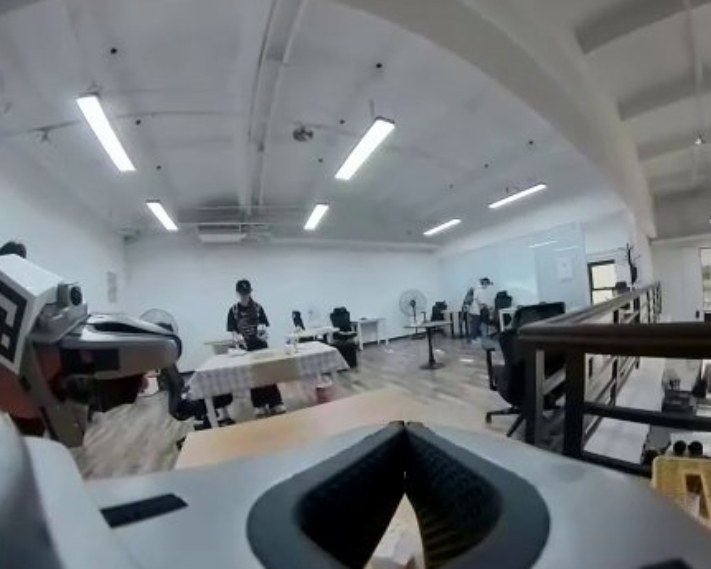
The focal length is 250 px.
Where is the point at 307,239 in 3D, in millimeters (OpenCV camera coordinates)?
(-1217, -1127, 6388)

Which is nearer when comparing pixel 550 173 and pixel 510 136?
pixel 510 136

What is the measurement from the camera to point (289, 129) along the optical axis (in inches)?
137.05

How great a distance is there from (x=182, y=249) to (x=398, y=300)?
5903mm

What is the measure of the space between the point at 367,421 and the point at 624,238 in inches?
238.66

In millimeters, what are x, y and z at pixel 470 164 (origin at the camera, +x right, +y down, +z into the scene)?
(2323, -2600, 4653)

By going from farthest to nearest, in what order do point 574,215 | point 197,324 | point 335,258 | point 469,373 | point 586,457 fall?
1. point 335,258
2. point 197,324
3. point 574,215
4. point 469,373
5. point 586,457

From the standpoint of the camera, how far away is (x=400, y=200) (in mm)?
6428

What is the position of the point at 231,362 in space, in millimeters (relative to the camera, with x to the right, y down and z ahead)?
(-1187, 703, 2240)

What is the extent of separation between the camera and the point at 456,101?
3009 mm

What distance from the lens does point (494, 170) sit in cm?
489.7

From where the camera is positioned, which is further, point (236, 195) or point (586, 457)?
point (236, 195)

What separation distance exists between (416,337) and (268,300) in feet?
14.309

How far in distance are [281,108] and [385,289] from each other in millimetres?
5266

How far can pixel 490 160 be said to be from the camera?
445.5 centimetres

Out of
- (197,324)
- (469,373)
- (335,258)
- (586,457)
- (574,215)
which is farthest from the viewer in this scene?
(335,258)

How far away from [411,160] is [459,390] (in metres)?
4.183

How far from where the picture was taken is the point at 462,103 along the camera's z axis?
3030 millimetres

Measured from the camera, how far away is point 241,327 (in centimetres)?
303.5

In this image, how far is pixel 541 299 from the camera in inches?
189.84

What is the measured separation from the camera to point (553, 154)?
148.86 inches

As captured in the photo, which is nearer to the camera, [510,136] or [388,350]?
[510,136]

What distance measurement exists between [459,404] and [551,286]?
4.164 meters
